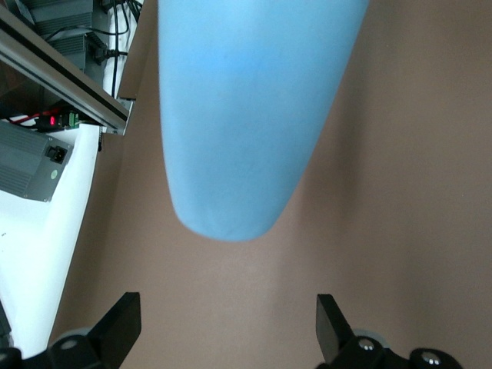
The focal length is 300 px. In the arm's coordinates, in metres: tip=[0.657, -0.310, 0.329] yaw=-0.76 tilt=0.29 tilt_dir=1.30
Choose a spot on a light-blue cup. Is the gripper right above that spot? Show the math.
Light-blue cup: at (251, 69)
Going straight down, the gripper lands at: (271, 259)
Error right in the image ≈ 0.024 m (as if seen from straight overhead; perspective puts the point's pixel left of the landing spot)
Error up in the image ≈ 0.098 m
Image right, in the arm's axes = (cos(yaw), sin(yaw)) = (cos(-0.76), sin(-0.76)) = (0.725, -0.689)
Image up, in the arm's axes = (-sin(yaw), cos(yaw)) = (0.689, 0.725)
Move = error right × image right + error up × image up = 0.024 × (0.725, -0.689) + 0.098 × (0.689, 0.725) = (0.085, 0.055) m
Target = tip + move = (0.657, -0.310) + (0.085, 0.055) = (0.742, -0.255) m
Length of the move = √(0.085² + 0.055²) = 0.101 m
Lined up (within 0.02 m)? 0.101 ≥ 0.02, so no
